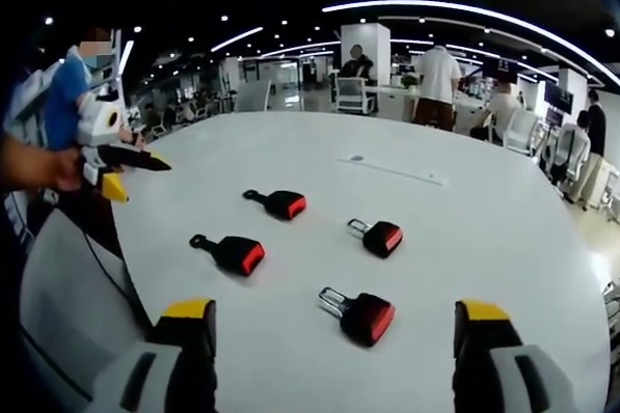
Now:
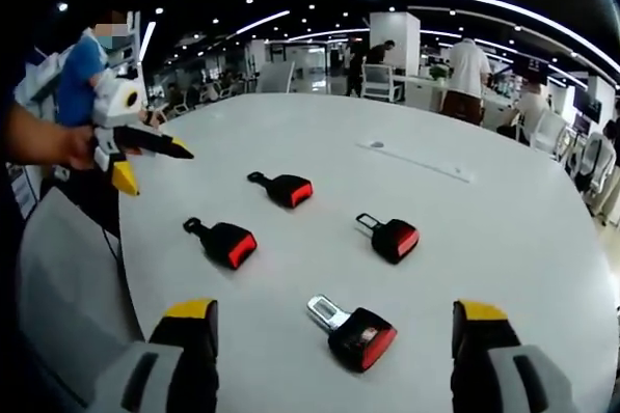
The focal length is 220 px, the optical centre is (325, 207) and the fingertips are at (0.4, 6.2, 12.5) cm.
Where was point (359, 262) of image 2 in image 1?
[353, 258]
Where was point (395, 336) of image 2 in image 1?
[394, 313]
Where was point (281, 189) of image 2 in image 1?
[278, 204]
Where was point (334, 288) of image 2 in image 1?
[337, 281]
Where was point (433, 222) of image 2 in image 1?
[415, 224]
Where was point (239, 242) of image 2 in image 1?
[249, 251]
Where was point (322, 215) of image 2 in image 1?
[317, 223]
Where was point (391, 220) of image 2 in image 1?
[377, 222]
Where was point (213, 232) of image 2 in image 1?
[221, 246]
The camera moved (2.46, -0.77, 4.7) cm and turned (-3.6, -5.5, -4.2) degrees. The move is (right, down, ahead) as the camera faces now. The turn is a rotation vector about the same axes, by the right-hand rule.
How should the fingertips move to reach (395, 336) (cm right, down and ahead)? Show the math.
Same point in image 1: (394, 313)
Lens distortion: too large to triangulate
Estimated depth: about 16.7 cm
Right of the camera: about 6.3 cm
Down from the camera: about 11.7 cm
Offset = (right, down, depth) - fingertips = (6.3, 11.7, 16.7) - (0.4, 6.2, 12.5) = (5.9, 5.5, 4.2) cm
Between the fingers? no
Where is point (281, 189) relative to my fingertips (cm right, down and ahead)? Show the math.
Same point in image 1: (278, 204)
Lens distortion: small
With the camera's turn undone = (278, 204) rotated by (3.6, 5.5, 4.2) degrees = (300, 188)
Disparity in x = 300 - 281 = 19 px
Pixels from centre = 300 - 325 = -25 px
Depth = (focal length * move right - pixels from centre * move ahead) / disparity = (220 * 2.46 - (-25) * 4.7) / 19 = (541.2 - (-117.5)) / 19 = 658.7 / 19 = 34.7 cm
Right of the camera: about -7.1 cm
Down from the camera: about -3.0 cm
Offset = (right, down, depth) - fingertips = (-7.1, -3.0, 34.7) - (0.4, 6.2, 12.5) = (-7.5, -9.2, 22.2) cm
Between the fingers? no
